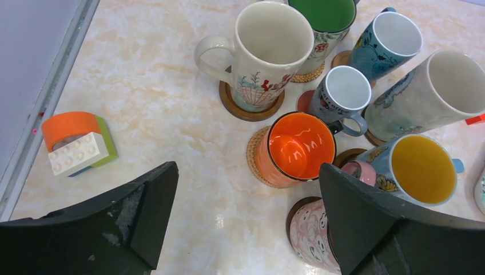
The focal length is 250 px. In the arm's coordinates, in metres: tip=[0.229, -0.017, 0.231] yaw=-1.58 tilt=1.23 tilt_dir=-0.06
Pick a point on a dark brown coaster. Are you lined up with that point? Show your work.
Dark brown coaster: pixel (232, 109)
Where the gripper would land, going straight down: (222, 204)
Error right in the picture ≈ 0.009 m
Error up in the picture ≈ 0.145 m
Picture right, in the arm's axes = (cos(yaw), sin(yaw)) = (cos(-1.58), sin(-1.58)) = (-0.009, -1.000)
Picture up, in the arm's axes = (-sin(yaw), cos(yaw)) = (1.000, -0.009)
Move = error right * picture right + error up * picture up = 0.009 * (-0.009, -1.000) + 0.145 * (1.000, -0.009) = (0.145, -0.010) m
Goal = tip + move = (0.229, -0.017) + (0.145, -0.010) = (0.374, -0.027) m
Length of the move = sqrt(0.145^2 + (-0.010)^2) = 0.145 m
Lined up (within 0.02 m)? 0.145 >= 0.02, so no
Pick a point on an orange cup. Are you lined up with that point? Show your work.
Orange cup: pixel (298, 146)
Where the gripper would land, going straight down: (222, 204)
Error right in the picture ≈ 0.111 m
Error up in the picture ≈ 0.087 m
Picture right, in the arm's axes = (cos(yaw), sin(yaw)) = (cos(-1.58), sin(-1.58)) = (-0.009, -1.000)
Picture up, in the arm's axes = (-sin(yaw), cos(yaw)) = (1.000, -0.009)
Move = error right * picture right + error up * picture up = 0.111 * (-0.009, -1.000) + 0.087 * (1.000, -0.009) = (0.086, -0.112) m
Goal = tip + move = (0.229, -0.017) + (0.086, -0.112) = (0.315, -0.129) m
Length of the move = sqrt(0.086^2 + (-0.112)^2) = 0.141 m
Lined up (within 0.02 m)? 0.141 >= 0.02, so no
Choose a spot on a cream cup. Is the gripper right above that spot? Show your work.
Cream cup: pixel (266, 51)
Where the gripper would land, going straight down: (222, 204)
Error right in the picture ≈ 0.049 m
Error up in the picture ≈ 0.205 m
Picture right, in the arm's axes = (cos(yaw), sin(yaw)) = (cos(-1.58), sin(-1.58)) = (-0.009, -1.000)
Picture up, in the arm's axes = (-sin(yaw), cos(yaw)) = (1.000, -0.009)
Move = error right * picture right + error up * picture up = 0.049 * (-0.009, -1.000) + 0.205 * (1.000, -0.009) = (0.205, -0.051) m
Goal = tip + move = (0.229, -0.017) + (0.205, -0.051) = (0.434, -0.068) m
Length of the move = sqrt(0.205^2 + (-0.051)^2) = 0.211 m
Lined up (within 0.02 m)? 0.211 >= 0.02, so no
